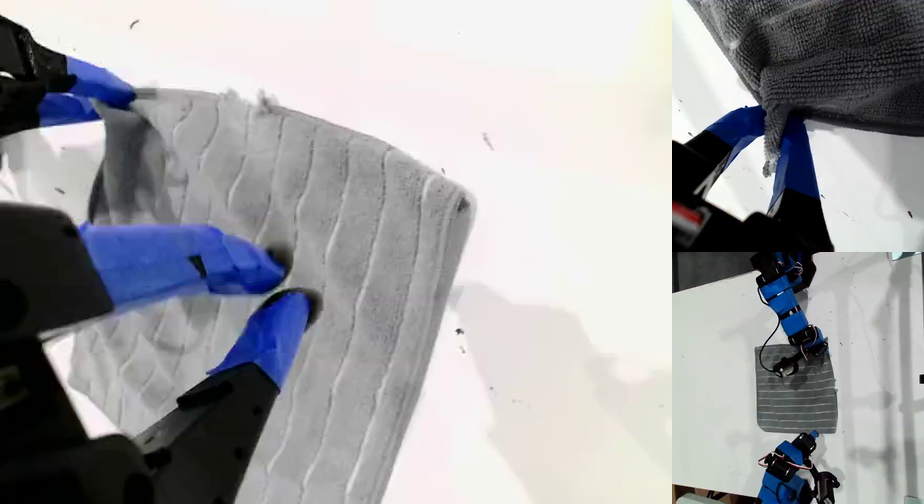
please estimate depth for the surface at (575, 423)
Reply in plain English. 19.4 cm, roughly.
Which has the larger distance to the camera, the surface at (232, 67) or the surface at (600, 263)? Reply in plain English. That's the surface at (232, 67).
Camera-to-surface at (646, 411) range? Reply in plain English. Looks like 17.9 cm.
